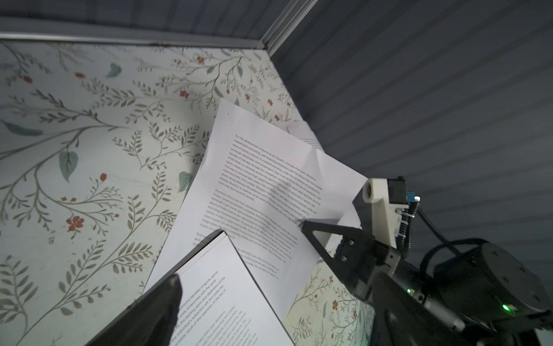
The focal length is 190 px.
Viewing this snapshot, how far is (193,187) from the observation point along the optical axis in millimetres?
280

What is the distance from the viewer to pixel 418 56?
0.428 m

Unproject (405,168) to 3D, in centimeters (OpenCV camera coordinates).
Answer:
(34.8, -1.2, 52.6)

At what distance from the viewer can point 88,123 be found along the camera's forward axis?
0.229 m

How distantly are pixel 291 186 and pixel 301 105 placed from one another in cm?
42.9

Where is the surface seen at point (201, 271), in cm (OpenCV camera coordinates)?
(-10.0, 12.2, 25.8)

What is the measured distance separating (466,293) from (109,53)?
0.499 m

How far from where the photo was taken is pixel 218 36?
1.492 ft

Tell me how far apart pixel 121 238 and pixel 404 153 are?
0.604 m

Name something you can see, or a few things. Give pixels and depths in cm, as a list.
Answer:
- lifted sheet (260, 185): 26.9 cm

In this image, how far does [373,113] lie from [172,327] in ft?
1.869

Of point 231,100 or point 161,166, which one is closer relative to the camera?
point 161,166

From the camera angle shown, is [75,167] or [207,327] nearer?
[75,167]

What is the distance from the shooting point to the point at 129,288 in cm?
20.8

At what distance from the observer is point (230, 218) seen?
291mm

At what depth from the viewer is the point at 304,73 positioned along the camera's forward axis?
581 millimetres

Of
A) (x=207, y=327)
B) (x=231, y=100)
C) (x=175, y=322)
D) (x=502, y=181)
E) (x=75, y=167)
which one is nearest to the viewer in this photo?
(x=175, y=322)

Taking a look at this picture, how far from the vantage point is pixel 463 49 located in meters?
0.387
